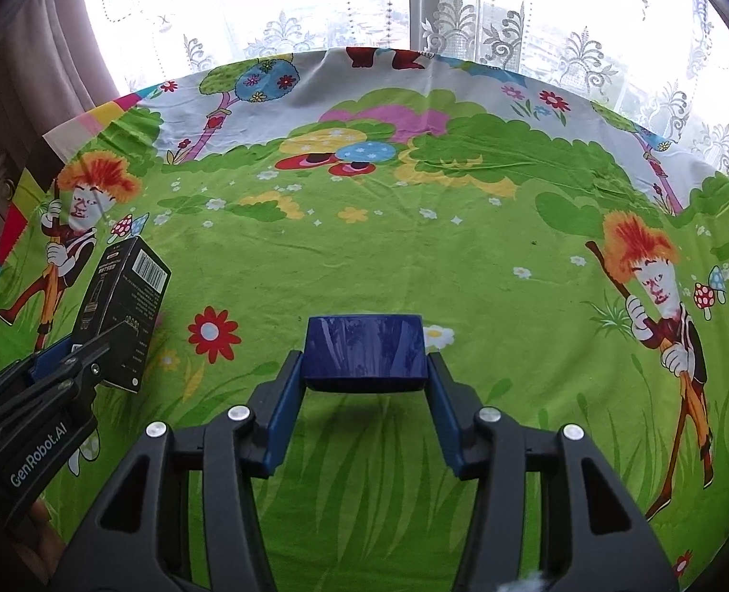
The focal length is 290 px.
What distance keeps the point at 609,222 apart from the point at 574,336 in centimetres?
13.7

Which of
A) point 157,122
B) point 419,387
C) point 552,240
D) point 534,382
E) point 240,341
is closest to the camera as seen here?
point 419,387

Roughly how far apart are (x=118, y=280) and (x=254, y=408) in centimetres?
11.2

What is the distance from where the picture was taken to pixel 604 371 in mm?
128

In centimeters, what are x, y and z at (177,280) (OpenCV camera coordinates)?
(-13.4, -1.0, 18.0)

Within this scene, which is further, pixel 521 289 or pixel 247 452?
pixel 521 289

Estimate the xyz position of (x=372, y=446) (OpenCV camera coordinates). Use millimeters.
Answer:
(4, 69, 122)

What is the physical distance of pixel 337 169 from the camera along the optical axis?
0.24m

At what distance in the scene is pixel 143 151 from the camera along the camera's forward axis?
10.66 inches

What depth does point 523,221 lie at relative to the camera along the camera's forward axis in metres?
0.19

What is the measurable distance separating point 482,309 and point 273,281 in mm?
126

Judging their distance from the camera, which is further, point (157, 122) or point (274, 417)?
point (157, 122)

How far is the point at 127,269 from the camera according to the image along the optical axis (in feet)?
0.40

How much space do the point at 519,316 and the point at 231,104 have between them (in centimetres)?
42.1

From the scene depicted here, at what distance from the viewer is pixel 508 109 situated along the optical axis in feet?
0.84

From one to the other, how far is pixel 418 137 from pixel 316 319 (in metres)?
0.23

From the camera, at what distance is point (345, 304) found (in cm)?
16.4

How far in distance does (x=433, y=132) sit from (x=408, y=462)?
11.07 inches

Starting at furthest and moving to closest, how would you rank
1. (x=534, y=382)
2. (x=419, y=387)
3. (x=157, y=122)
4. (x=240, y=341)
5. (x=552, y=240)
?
(x=157, y=122), (x=552, y=240), (x=240, y=341), (x=534, y=382), (x=419, y=387)

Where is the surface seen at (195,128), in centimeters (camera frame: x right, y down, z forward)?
(-23.0, -22.3, 30.0)

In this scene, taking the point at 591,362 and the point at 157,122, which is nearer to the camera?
the point at 591,362

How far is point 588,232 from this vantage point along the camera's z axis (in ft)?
0.60

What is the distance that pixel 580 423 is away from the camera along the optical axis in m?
0.12
